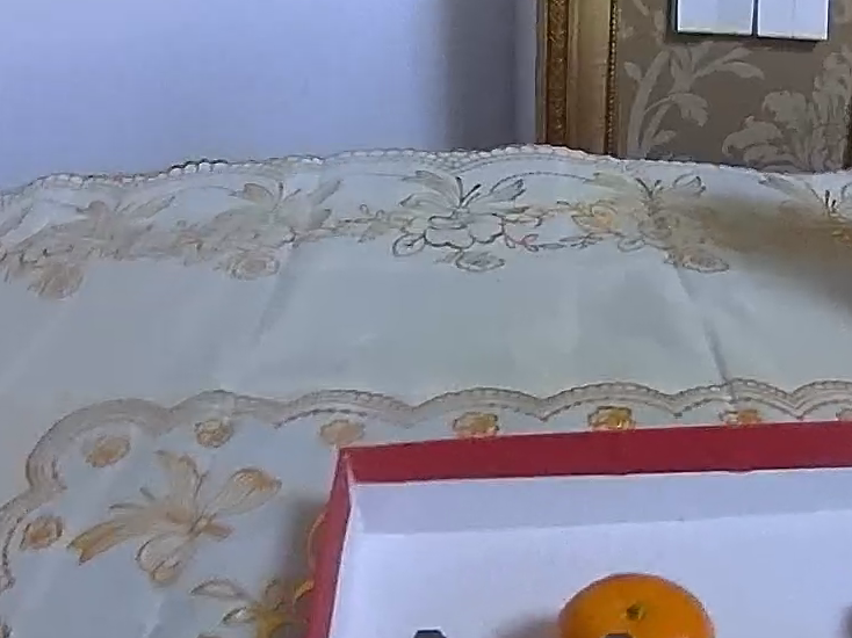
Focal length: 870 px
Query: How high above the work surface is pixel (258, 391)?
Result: 0.0 cm
